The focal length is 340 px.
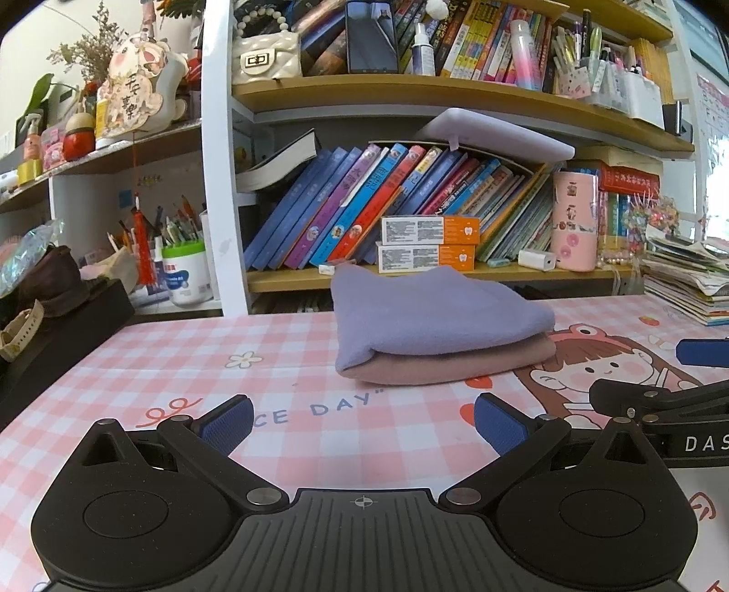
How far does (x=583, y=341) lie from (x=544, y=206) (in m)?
0.30

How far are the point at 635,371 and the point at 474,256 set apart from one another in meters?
0.29

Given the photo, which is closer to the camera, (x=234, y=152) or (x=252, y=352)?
(x=252, y=352)

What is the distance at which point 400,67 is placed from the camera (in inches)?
16.74

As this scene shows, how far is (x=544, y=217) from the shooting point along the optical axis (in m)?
0.53

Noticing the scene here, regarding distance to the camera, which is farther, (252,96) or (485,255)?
(485,255)

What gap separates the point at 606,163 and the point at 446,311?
21.57 inches

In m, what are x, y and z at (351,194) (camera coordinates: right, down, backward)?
(-0.022, -0.188, -0.507)

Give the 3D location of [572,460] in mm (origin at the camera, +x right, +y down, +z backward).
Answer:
(58, 41, -76)

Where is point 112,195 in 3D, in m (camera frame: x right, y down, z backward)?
(-0.629, -0.298, -0.636)

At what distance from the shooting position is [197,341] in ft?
1.28

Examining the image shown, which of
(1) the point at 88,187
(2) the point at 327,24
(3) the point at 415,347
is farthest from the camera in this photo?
(1) the point at 88,187

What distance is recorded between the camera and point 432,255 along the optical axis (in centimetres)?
48.8

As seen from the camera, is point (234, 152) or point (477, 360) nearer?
point (477, 360)

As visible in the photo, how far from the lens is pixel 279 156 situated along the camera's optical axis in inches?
17.36

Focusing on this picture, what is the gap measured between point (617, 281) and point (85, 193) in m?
1.10

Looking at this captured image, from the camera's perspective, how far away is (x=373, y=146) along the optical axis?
489mm

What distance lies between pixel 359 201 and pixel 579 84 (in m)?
0.45

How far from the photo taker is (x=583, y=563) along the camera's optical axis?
0.114ft

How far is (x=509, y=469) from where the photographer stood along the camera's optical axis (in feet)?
0.21

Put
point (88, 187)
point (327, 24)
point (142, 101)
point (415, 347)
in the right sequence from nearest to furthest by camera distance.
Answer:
1. point (415, 347)
2. point (142, 101)
3. point (327, 24)
4. point (88, 187)

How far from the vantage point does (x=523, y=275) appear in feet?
1.62

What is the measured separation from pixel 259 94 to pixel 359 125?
0.681ft
